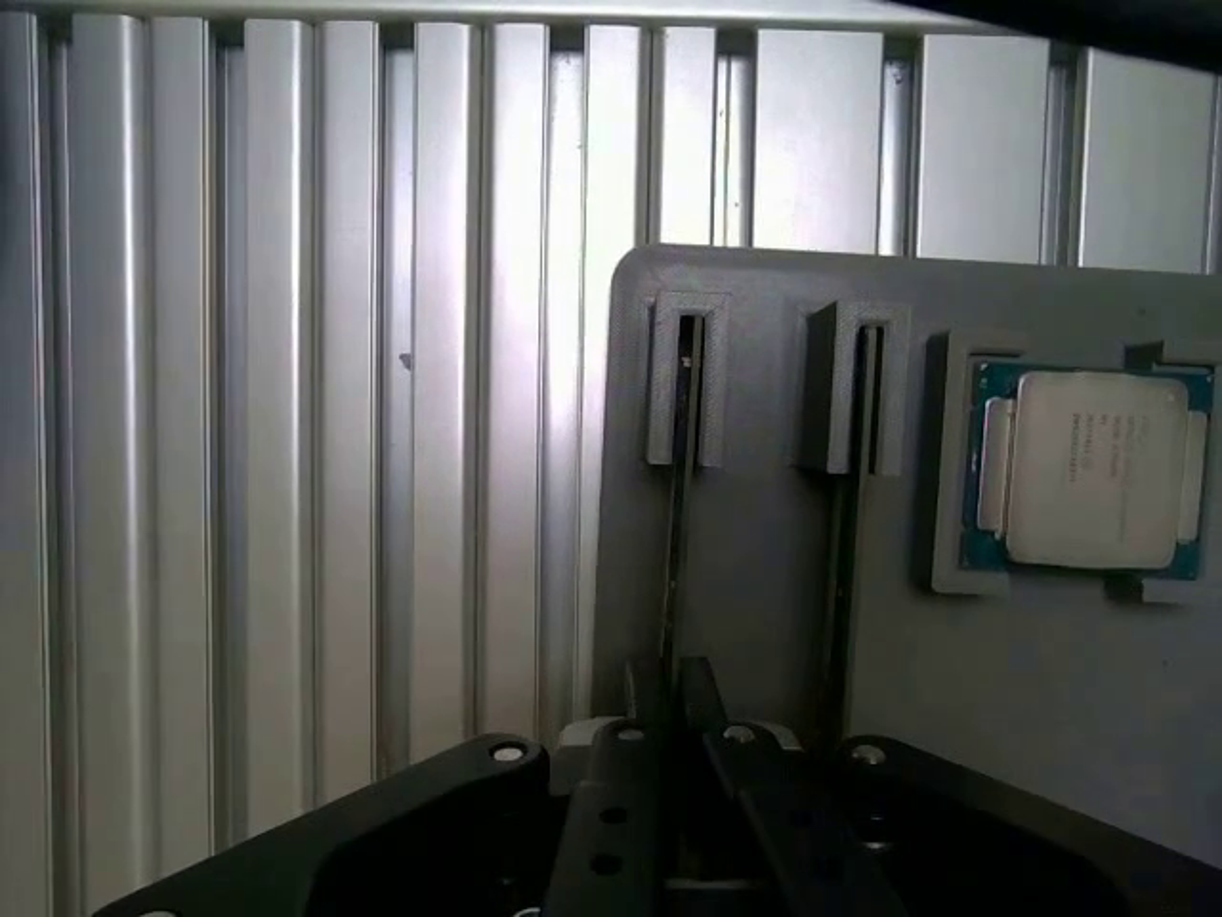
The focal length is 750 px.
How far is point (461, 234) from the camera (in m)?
0.179
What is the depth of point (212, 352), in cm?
18.1
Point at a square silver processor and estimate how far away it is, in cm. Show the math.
Location: (1093, 486)
Endpoints: (982, 461), (1200, 478)
Size in the image = √((1200 - 982)² + (478 - 461)²) = 219 px
Actual size ≈ 4.9 cm
Distance = focal length · actual size / size in the image = 750 · 4.9 / 219 = 16.8 cm
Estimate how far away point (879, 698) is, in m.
0.176
